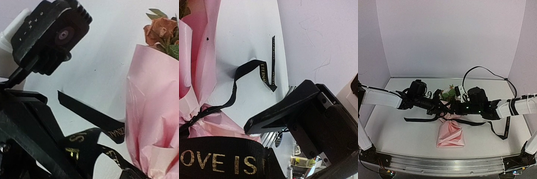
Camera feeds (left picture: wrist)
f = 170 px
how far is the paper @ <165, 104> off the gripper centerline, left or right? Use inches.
From here, 3.8 in right.

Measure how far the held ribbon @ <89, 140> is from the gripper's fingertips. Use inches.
roughly 1.0 in

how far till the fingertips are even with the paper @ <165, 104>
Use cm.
It's 8.0 cm.

